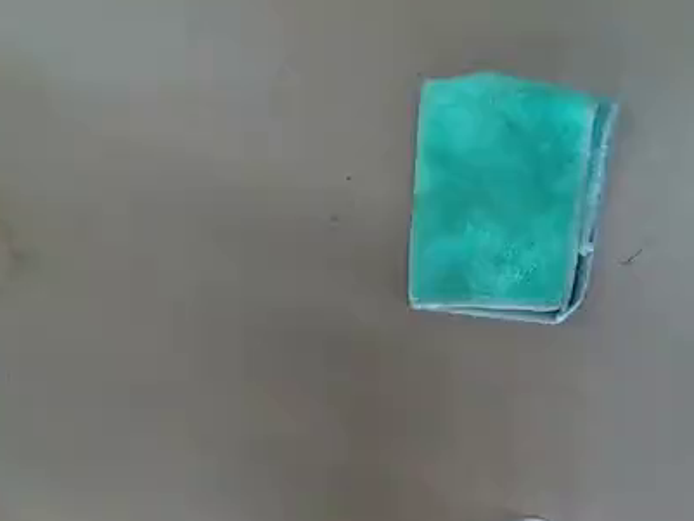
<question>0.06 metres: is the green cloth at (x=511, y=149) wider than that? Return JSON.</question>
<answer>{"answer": true}</answer>
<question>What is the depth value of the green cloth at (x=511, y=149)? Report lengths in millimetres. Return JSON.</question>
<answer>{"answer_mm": 409}</answer>
